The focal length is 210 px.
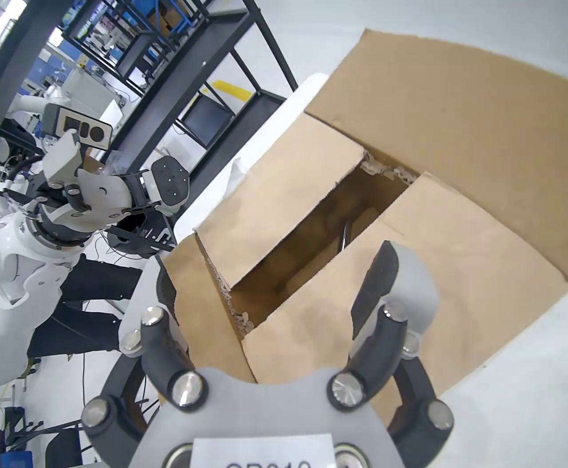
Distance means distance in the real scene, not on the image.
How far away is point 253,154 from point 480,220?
0.51 metres

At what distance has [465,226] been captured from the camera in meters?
0.15

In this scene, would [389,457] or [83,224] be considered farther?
[83,224]

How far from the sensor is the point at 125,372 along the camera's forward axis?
7.2cm

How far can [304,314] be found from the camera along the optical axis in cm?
20.1

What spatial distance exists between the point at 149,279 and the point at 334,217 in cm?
26.8

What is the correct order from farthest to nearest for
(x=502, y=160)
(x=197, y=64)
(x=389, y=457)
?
(x=197, y=64)
(x=502, y=160)
(x=389, y=457)

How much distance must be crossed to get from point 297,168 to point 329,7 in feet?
7.86

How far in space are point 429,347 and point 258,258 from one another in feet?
0.58

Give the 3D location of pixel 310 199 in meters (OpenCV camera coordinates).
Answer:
(0.037, -0.038, 0.237)

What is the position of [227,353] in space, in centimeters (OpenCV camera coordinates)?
(-5.0, 12.3, 22.2)

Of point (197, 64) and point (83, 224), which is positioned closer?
point (83, 224)

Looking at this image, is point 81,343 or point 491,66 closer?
point 491,66

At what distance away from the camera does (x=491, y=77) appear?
0.16 m

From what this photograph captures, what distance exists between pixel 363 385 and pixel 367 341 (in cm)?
1.3

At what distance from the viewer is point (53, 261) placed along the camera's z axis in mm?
259

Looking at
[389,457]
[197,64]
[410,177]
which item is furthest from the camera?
[197,64]

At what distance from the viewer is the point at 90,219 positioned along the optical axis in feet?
0.74

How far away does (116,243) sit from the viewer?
1182 millimetres

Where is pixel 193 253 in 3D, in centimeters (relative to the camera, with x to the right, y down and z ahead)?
(-11.6, 2.8, 30.2)

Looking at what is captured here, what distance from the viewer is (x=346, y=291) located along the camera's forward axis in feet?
0.61

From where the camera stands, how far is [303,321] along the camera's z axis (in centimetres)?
20.0

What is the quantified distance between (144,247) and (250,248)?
1258 mm
